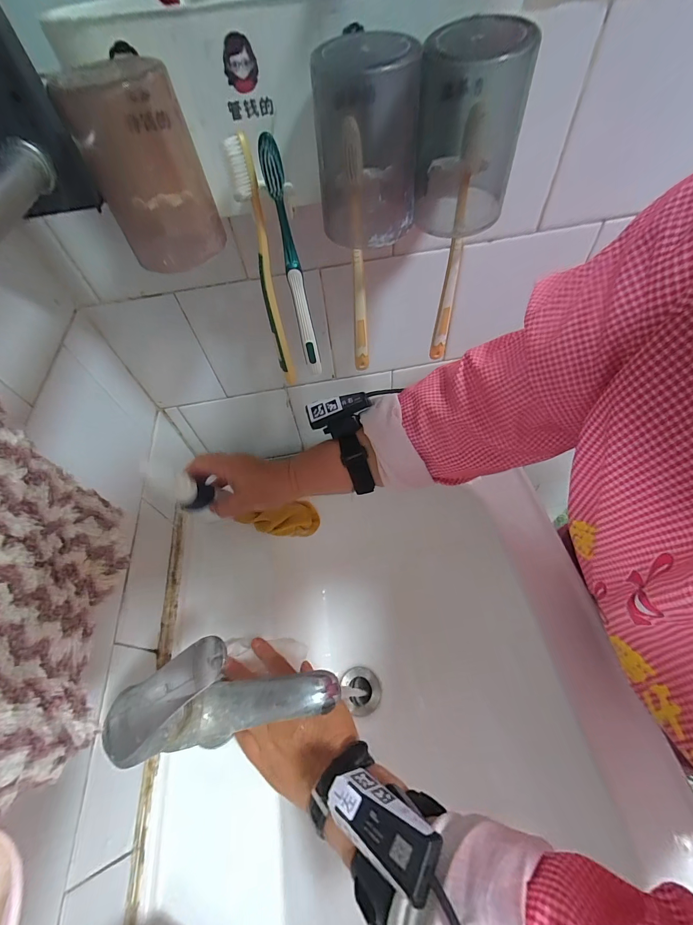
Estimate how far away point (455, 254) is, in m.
0.276
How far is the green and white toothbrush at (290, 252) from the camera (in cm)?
27.3
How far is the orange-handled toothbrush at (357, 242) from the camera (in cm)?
27.7
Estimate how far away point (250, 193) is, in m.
0.266
